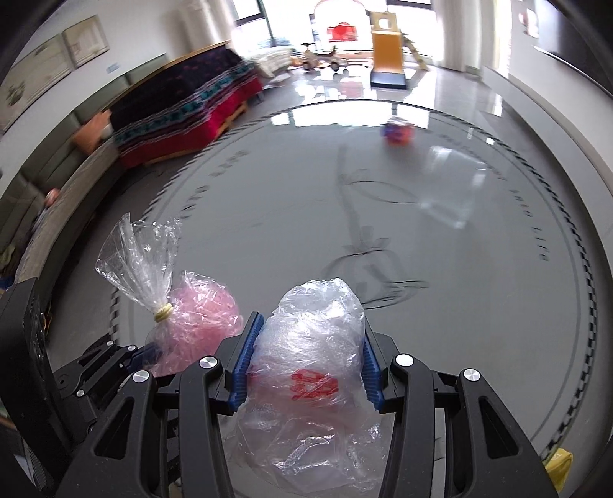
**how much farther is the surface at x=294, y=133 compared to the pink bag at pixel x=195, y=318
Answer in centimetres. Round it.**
27

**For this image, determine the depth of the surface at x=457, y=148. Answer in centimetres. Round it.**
32

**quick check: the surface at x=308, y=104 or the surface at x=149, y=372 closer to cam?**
surface at x=149, y=372

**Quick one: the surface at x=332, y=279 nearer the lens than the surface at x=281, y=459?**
No.

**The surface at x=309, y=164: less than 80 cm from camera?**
Yes.

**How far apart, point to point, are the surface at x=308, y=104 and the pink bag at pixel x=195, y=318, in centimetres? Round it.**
54

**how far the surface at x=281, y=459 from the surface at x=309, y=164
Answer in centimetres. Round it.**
35

